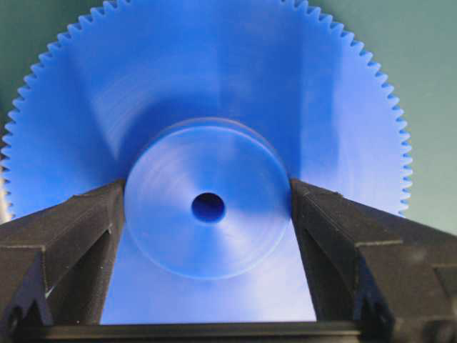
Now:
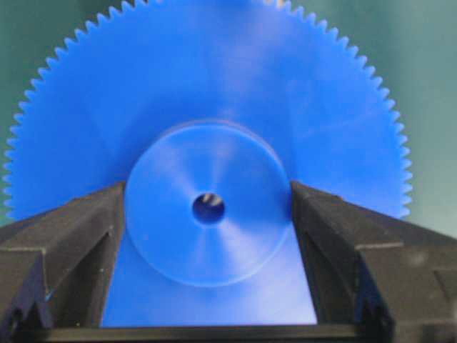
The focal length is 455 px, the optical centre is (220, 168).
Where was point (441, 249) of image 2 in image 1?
on the gripper
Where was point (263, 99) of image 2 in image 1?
out of view
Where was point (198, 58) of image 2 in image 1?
out of view
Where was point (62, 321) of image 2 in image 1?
on the gripper
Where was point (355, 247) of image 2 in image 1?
on the gripper
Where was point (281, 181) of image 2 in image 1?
moved
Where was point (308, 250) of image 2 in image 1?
on the gripper
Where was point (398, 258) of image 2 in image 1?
on the gripper
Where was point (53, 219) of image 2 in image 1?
on the gripper
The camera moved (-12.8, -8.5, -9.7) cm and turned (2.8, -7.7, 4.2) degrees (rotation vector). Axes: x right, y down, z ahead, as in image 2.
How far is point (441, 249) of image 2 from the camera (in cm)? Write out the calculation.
Same point in image 1: it moves with the camera, so can't triangulate
Depth by eye ~ 9.1 cm
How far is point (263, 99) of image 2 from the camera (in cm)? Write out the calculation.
Same point in image 1: out of view, so can't triangulate
Depth by eye ~ 17.5 cm
